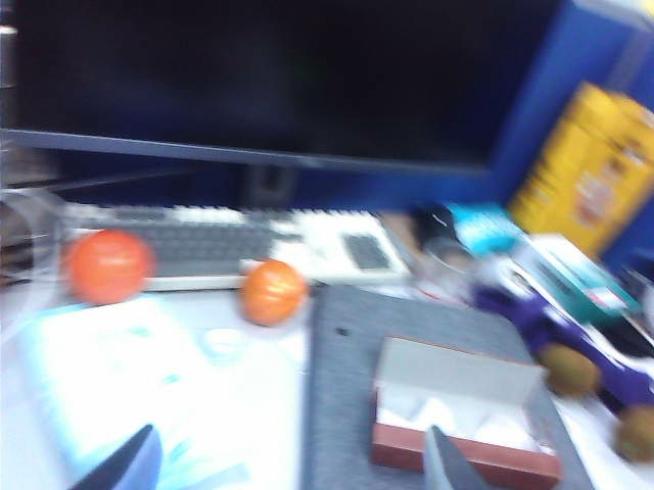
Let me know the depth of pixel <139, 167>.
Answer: 626 millimetres
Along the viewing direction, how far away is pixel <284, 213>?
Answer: 689 millimetres
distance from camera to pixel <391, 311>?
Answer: 575 millimetres
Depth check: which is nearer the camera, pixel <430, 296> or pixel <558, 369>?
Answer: pixel <558, 369>
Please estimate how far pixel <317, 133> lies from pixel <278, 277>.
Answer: 177 millimetres
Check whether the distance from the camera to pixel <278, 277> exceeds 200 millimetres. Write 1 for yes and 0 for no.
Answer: 1
